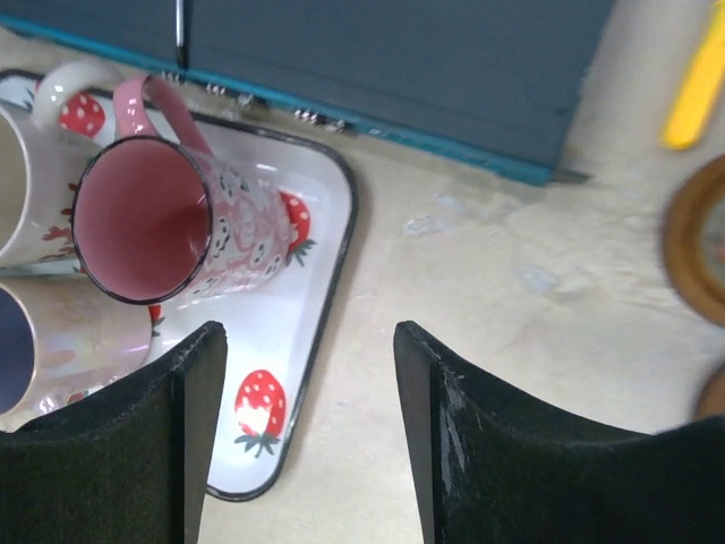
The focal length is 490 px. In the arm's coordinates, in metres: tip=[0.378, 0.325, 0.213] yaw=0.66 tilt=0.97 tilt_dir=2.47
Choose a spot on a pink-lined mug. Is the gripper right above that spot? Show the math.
Pink-lined mug: pixel (156, 226)
Spot straight below the gripper: (407, 312)
Gap right in the image ≈ -0.142 m
Gap up in the image ≈ 0.054 m
Image right, in the arm's axes = (cos(yaw), sin(yaw)) = (cos(0.66), sin(0.66)) = (0.790, 0.613)
Image up, in the arm's axes = (-sin(yaw), cos(yaw)) = (-0.613, 0.790)
Move = gap right × image right + gap up × image up = -0.142 × (0.790, 0.613) + 0.054 × (-0.613, 0.790) = (-0.145, -0.044) m
New position = tip + move = (0.378, 0.325) + (-0.145, -0.044) = (0.233, 0.281) m
Length of the move = √((-0.145)² + (-0.044)²) = 0.152 m
Lined up (within 0.02 m)? 0.152 ≥ 0.02, so no
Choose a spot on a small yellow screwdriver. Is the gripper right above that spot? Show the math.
Small yellow screwdriver: pixel (710, 65)
Spot straight below the gripper: (407, 312)
Gap right in the image ≈ 0.169 m
Gap up in the image ≈ 0.137 m
Image right, in the arm's axes = (cos(yaw), sin(yaw)) = (cos(0.66), sin(0.66)) = (0.790, 0.613)
Image up, in the arm's axes = (-sin(yaw), cos(yaw)) = (-0.613, 0.790)
Move = gap right × image right + gap up × image up = 0.169 × (0.790, 0.613) + 0.137 × (-0.613, 0.790) = (0.050, 0.212) m
New position = tip + move = (0.378, 0.325) + (0.050, 0.212) = (0.428, 0.537) m
Length of the move = √(0.050² + 0.212²) = 0.218 m
Lined up (within 0.02 m)? 0.218 ≥ 0.02, so no
